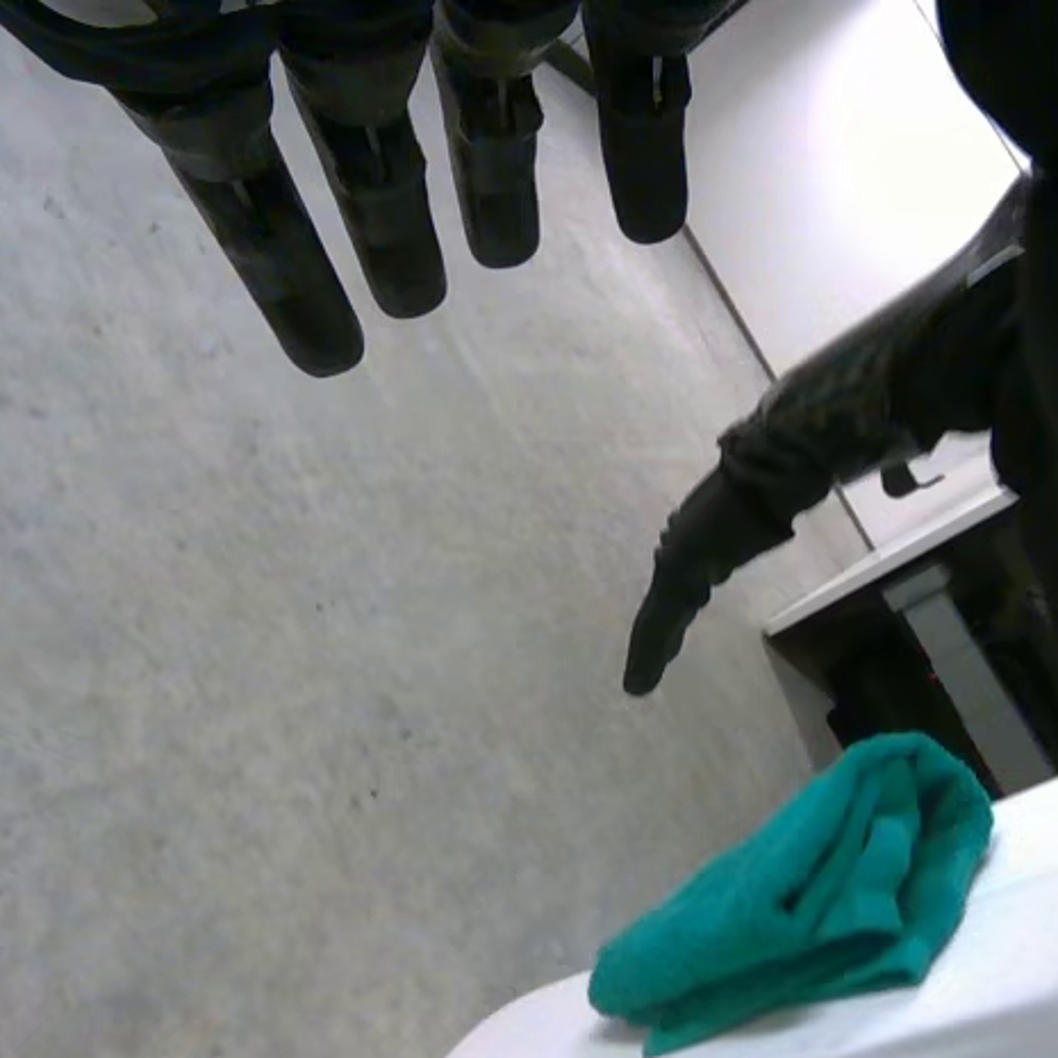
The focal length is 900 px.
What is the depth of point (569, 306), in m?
1.687
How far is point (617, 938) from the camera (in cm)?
54.4
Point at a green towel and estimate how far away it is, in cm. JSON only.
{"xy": [840, 899], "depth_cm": 42.7}
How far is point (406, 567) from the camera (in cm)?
94.7
